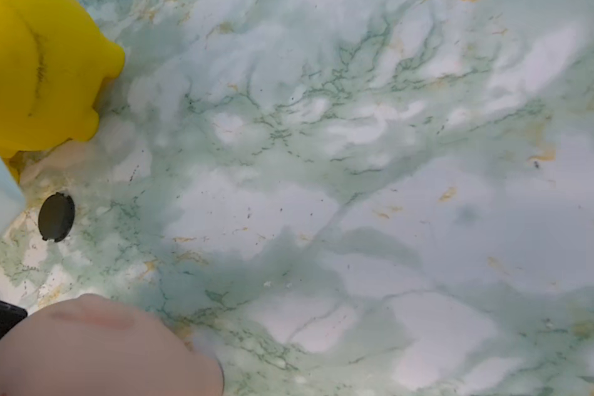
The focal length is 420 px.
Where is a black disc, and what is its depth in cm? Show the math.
Location: (56, 216)
Endpoints: (56, 193), (56, 241)
Apparent size = 241 - 193 = 48 px
Physical size ≈ 3.3 cm
Distance = focal length × physical size / apparent size = 420 × 3.3 / 48 = 28.9 cm
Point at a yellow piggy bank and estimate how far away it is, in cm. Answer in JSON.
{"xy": [14, 62], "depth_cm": 24.9}
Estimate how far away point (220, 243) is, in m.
0.238
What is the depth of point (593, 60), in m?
0.170
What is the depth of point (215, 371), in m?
0.216
